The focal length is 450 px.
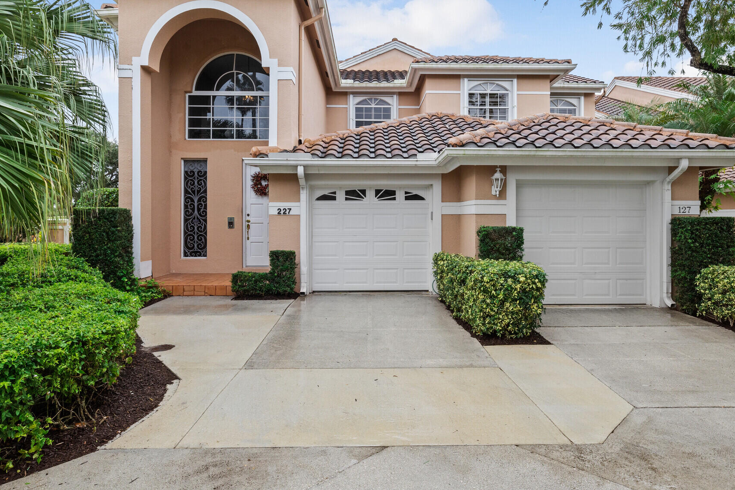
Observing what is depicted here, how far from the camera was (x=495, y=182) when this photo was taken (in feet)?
25.7

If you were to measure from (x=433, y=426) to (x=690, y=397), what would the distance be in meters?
2.55

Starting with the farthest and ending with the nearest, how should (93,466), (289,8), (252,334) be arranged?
(289,8), (252,334), (93,466)

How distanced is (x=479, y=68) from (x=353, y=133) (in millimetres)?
5766

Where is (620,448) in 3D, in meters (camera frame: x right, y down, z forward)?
(1.86, 1.48, 3.33)

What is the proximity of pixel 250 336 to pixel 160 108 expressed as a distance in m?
6.95

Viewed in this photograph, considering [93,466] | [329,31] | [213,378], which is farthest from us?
[329,31]

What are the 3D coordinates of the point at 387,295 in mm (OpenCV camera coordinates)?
(420, 1013, 9156)

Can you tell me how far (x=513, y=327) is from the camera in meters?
6.07

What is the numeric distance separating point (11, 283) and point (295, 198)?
4829 mm

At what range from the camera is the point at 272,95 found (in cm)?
965

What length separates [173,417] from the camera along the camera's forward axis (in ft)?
12.9

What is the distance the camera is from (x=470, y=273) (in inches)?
260

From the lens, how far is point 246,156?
11.1 meters

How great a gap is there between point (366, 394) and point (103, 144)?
5583 millimetres

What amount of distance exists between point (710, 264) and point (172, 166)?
11.4 metres

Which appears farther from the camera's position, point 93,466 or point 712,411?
point 712,411

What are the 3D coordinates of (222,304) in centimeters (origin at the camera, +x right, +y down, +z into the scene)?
(-273, 110, 859)

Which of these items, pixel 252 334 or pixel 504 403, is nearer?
pixel 504 403

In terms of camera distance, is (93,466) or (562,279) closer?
(93,466)

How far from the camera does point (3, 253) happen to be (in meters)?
9.15

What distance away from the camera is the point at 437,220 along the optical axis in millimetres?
9280

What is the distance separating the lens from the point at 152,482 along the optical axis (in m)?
2.97
